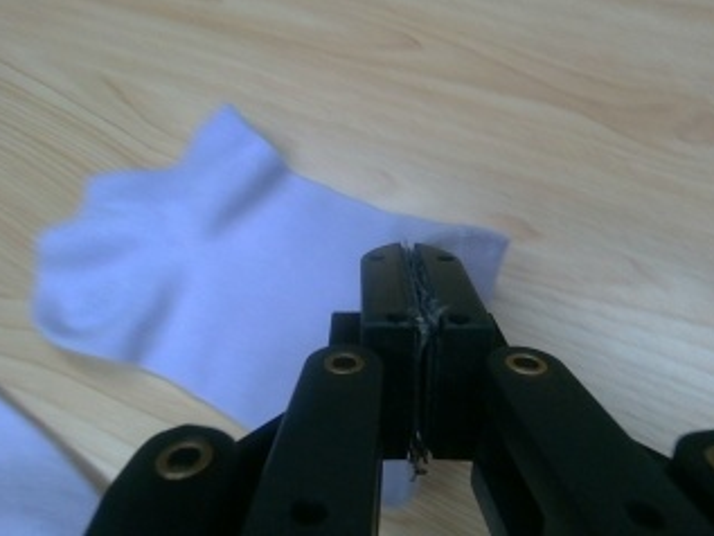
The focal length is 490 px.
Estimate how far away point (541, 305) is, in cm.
15.0
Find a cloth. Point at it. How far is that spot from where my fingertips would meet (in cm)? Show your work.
Where the fingertips would meet: pixel (396, 293), depth ≈ 11.2 cm
Cloth: pixel (197, 269), depth ≈ 16.8 cm
Forward = object depth - fingertip depth = 16.8 - 11.2 = 5.6 cm
Right of the fingertips ≈ -6.4 cm
Down from the fingertips ≈ -0.5 cm
Distance = √(forward² + right² + down²) = √(5.6² + (-6.4)² + (-0.5)²) = 8.5 cm
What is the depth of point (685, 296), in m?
0.145
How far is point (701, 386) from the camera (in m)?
0.136
